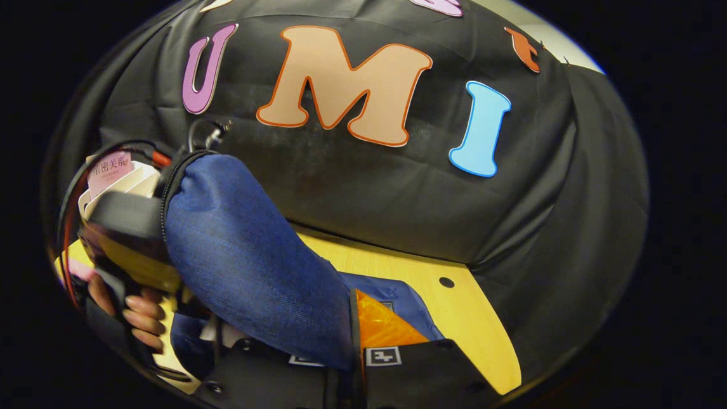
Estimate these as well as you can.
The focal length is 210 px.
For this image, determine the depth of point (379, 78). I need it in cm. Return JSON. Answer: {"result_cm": 35.1}
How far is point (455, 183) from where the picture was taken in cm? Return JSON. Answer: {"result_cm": 48.5}
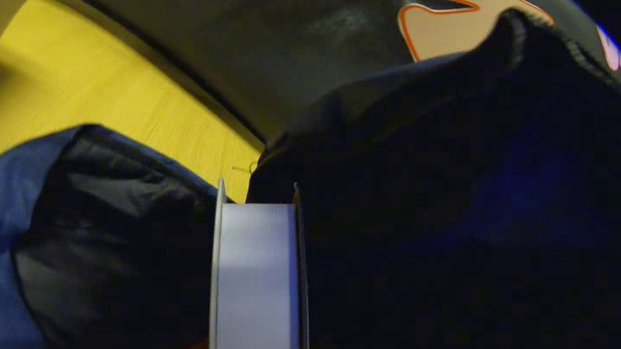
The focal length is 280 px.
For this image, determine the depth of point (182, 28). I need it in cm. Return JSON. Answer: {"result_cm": 29.6}
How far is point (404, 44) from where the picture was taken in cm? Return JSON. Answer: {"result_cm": 32.3}
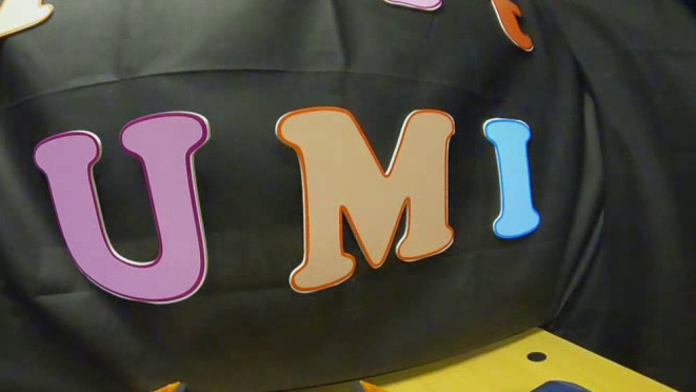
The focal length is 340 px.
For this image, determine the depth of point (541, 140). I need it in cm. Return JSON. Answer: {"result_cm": 67.0}
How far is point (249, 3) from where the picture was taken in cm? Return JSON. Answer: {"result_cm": 43.4}
